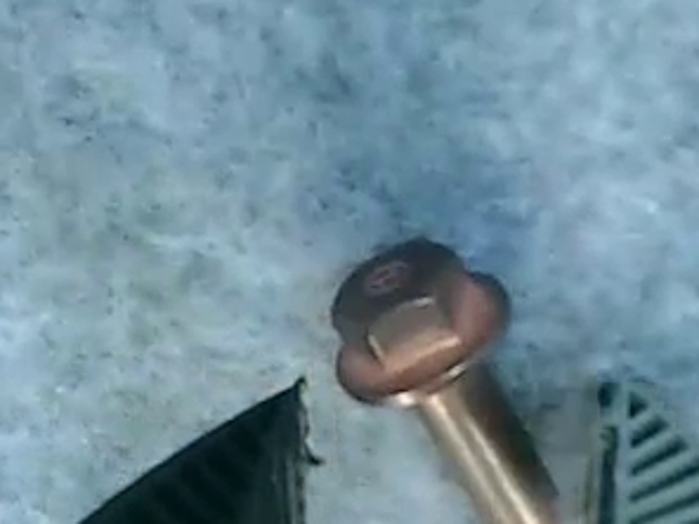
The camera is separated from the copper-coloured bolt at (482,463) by 4.9 inches.
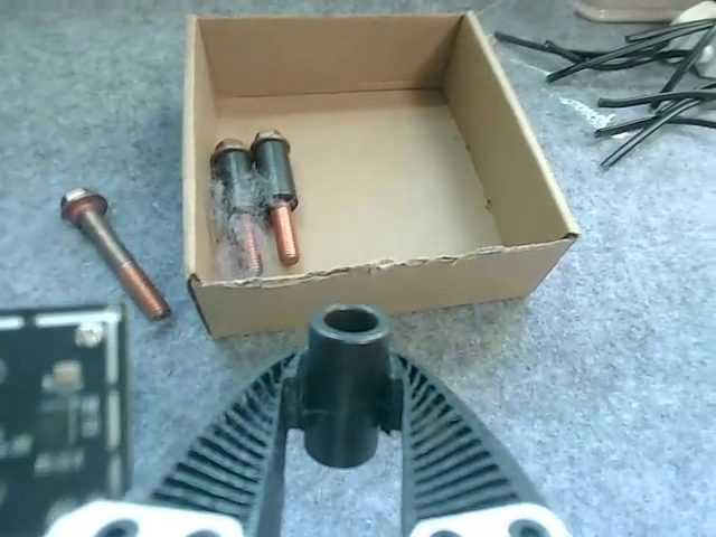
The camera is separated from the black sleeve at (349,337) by 4.3 inches.
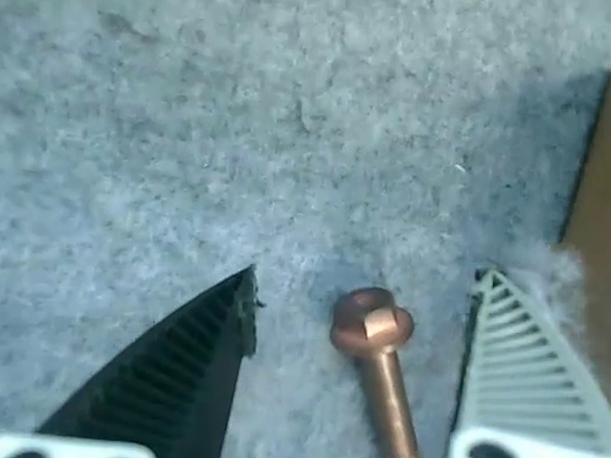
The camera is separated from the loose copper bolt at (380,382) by 5.6 inches.
